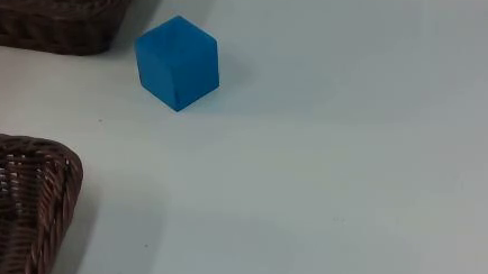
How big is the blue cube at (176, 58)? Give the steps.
True span ≈ 6.6 cm
Opposite edges: (157, 27), (200, 97)
Apparent span = √((200 - 157)² + (97 - 27)²) = 82 px
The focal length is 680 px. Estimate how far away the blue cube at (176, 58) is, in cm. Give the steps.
Distance = focal length · true span / apparent span = 680 · 6.6 / 82 = 54.7 cm
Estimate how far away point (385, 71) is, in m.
0.602
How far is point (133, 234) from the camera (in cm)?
48.8
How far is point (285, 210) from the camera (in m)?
0.500
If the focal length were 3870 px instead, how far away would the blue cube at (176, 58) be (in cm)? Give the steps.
Distance = focal length · true span / apparent span = 3870 · 6.6 / 82 = 311.5 cm
